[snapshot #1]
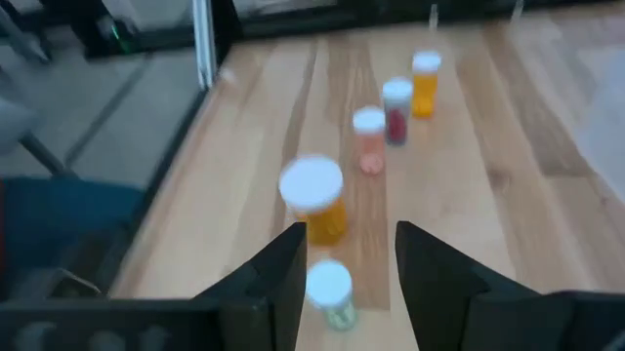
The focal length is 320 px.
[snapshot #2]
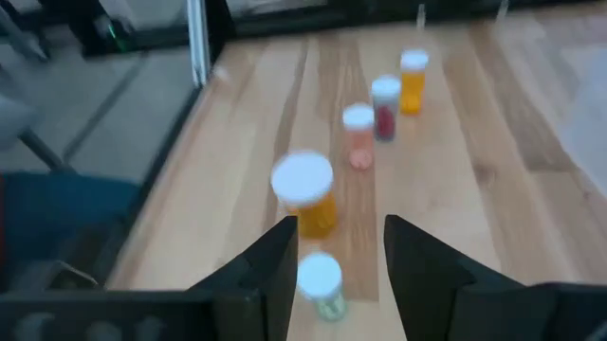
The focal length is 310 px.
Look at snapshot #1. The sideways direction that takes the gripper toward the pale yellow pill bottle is right.
